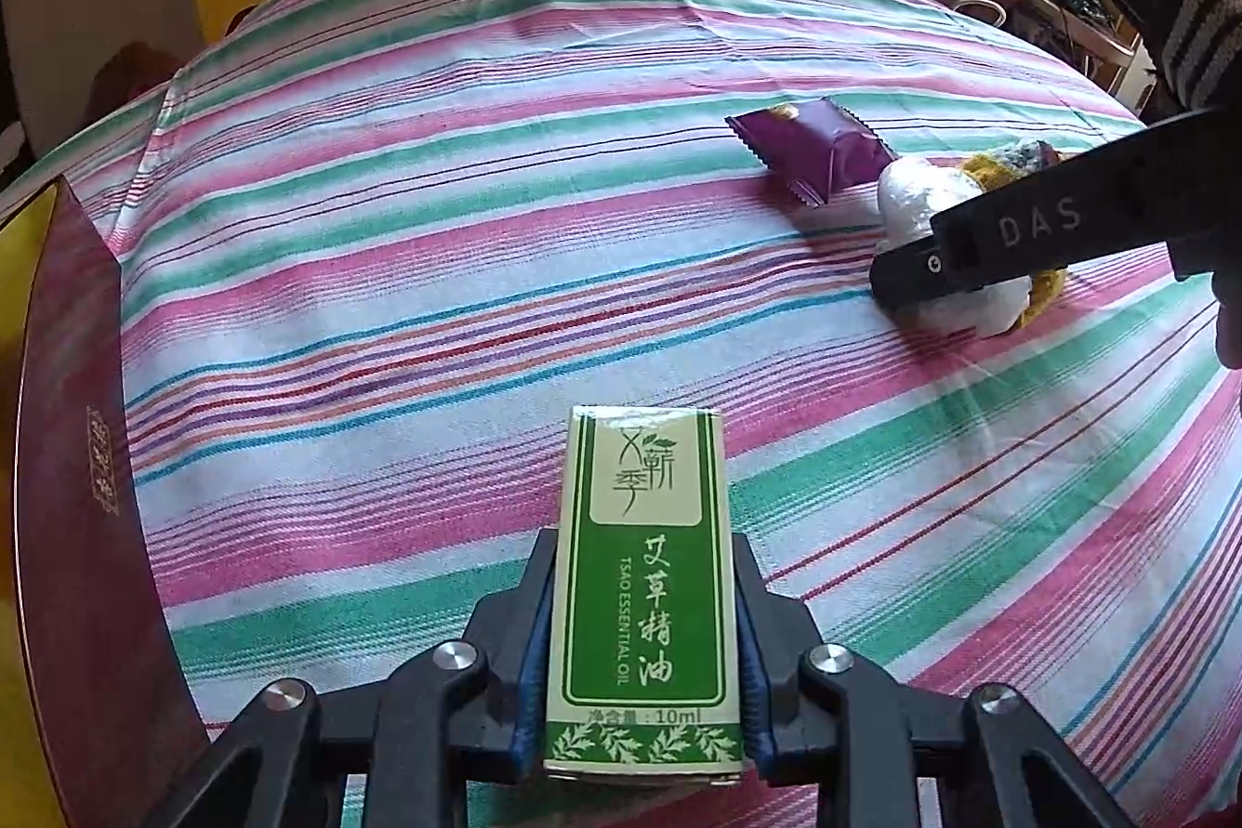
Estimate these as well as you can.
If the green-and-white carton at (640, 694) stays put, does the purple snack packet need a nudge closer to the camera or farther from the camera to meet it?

Closer.

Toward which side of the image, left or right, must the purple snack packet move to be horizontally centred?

Left.

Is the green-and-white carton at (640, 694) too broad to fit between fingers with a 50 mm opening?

No.

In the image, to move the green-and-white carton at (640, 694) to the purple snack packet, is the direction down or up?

Up.

